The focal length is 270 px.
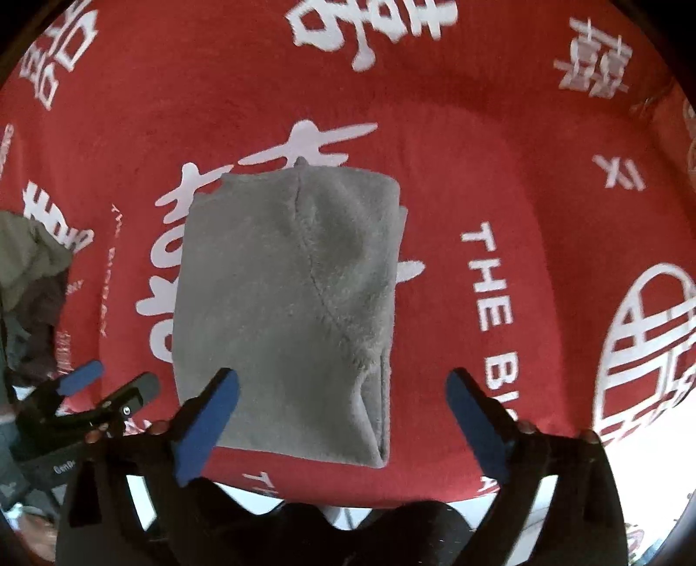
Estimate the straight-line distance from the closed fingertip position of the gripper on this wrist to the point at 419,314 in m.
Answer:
0.141

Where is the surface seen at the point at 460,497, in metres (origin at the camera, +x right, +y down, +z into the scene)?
(0.130, 0.227, 0.209)

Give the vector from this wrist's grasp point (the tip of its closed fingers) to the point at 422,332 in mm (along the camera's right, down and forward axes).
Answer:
(75, 2, 117)

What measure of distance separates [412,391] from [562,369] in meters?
0.168

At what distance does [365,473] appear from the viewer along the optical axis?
24.1 cm

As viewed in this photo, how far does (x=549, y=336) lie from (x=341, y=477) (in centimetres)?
27.1

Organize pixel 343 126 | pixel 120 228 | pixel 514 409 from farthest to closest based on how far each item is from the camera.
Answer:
pixel 120 228 > pixel 343 126 > pixel 514 409

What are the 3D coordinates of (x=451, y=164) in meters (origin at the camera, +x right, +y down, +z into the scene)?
(0.123, -0.145, 0.261)

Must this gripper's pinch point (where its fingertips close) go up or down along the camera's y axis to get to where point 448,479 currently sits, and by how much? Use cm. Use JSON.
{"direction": "down", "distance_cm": 16.2}

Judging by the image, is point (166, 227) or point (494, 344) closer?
point (494, 344)

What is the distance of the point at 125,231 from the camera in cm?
41.2

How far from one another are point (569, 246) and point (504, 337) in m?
0.134

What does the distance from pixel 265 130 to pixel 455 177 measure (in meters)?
0.246

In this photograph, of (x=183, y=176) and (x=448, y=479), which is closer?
(x=448, y=479)

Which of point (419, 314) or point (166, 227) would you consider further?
point (166, 227)

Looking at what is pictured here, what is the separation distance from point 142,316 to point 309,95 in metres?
0.416

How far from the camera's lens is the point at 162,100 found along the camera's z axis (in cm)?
21.7

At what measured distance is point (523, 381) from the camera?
21.4 cm

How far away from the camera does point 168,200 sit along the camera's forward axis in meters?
0.371

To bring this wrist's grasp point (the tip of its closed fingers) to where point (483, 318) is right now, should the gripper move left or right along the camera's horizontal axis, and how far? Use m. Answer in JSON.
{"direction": "right", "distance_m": 0.136}

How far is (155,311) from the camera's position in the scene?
346mm

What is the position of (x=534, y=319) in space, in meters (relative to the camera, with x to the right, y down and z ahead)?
(0.197, 0.027, 0.222)

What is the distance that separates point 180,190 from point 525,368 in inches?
21.06

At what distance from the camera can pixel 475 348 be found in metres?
0.232

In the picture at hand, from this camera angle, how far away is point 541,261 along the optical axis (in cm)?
22.9

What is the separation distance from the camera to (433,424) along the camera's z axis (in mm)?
231

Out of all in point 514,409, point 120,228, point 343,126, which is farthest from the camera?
point 120,228
